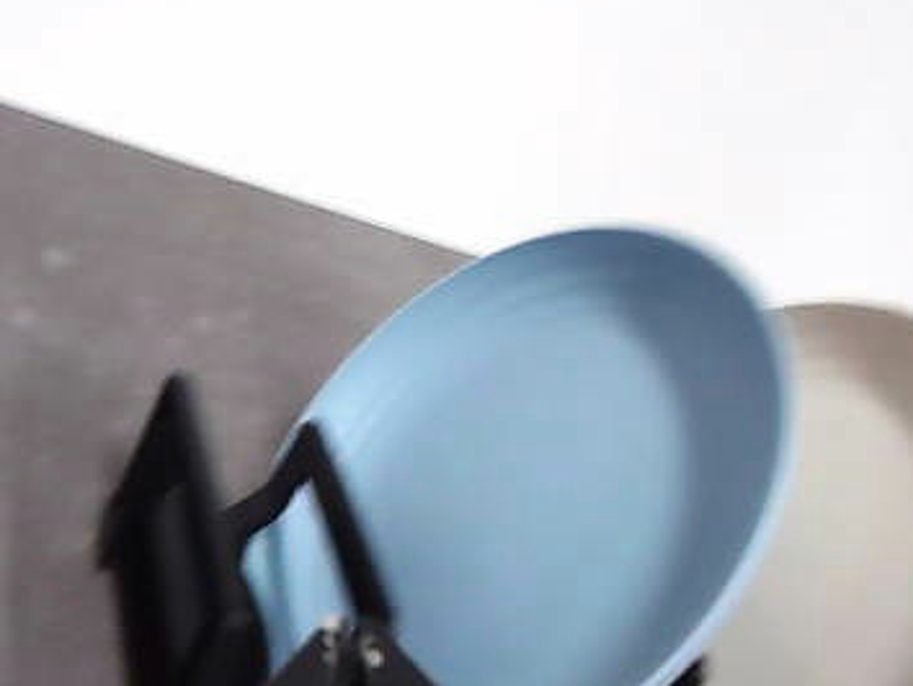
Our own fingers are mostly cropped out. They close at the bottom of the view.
Is the blue plate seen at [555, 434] still farther away than 16 centimetres along the line the tool tip is pointing?
Answer: Yes
Where does the blue plate sit, left or right, with respect to the gripper?
Answer: Going by the photo, right.
